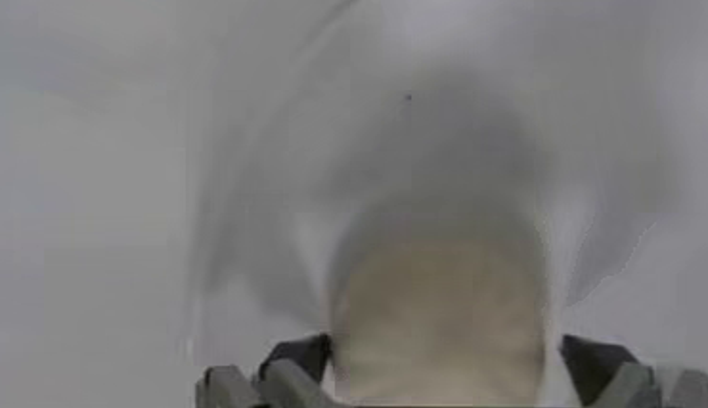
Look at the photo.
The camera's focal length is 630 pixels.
Can you tell how far the spot at pixel (115, 198) is from the camera (cm)?

25.0cm

Tell me how far into the scene the spot at pixel (397, 213) sits, measured from the camera. Measure in cm.

24.2cm

What's the depth of the spot at pixel (613, 234) in this frame (cm)?

24.1cm

